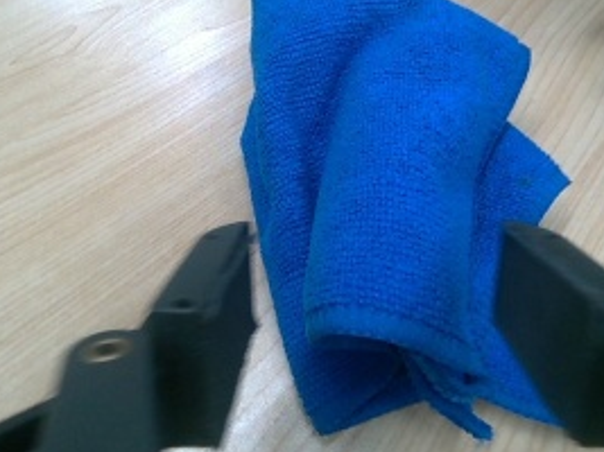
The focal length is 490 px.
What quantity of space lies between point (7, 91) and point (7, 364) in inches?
5.19

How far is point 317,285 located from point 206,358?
45 mm

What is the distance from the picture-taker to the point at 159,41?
0.243m

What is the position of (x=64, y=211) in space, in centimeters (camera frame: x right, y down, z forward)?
(-8.8, -0.5, 18.6)

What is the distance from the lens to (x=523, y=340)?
8.7 centimetres

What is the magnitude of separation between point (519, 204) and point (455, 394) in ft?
0.237

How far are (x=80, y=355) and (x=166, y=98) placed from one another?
0.173 metres

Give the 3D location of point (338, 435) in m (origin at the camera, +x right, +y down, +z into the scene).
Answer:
(0.010, 0.059, 0.138)

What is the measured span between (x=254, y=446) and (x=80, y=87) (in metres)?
0.175

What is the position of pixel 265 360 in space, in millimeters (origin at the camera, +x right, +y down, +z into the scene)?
(-11, 41, 151)

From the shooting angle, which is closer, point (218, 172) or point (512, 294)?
point (512, 294)

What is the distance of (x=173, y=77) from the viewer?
227mm

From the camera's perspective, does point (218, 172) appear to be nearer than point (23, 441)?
No

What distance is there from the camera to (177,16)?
0.836ft

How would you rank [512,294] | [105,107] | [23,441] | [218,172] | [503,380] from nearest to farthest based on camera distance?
[23,441] < [512,294] < [503,380] < [218,172] < [105,107]

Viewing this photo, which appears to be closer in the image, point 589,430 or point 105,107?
point 589,430

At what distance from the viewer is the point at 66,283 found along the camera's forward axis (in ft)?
0.552

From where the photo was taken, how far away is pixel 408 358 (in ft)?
0.448

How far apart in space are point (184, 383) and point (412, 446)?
8.9 centimetres

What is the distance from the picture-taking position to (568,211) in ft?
0.588

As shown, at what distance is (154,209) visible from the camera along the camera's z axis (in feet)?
0.606

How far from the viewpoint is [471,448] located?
0.134m

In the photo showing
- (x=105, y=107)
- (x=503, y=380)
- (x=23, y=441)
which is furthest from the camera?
(x=105, y=107)
